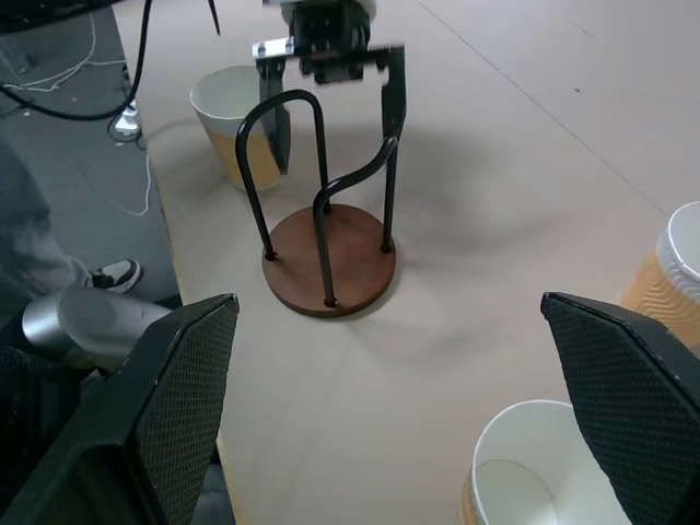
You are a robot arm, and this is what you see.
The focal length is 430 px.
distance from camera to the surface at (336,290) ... 323 millimeters.
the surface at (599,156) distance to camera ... 410 millimeters.
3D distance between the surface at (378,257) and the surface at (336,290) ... 44 millimeters.
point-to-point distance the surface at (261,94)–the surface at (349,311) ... 165 millimeters.
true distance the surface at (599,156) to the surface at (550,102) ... 89 millimeters.
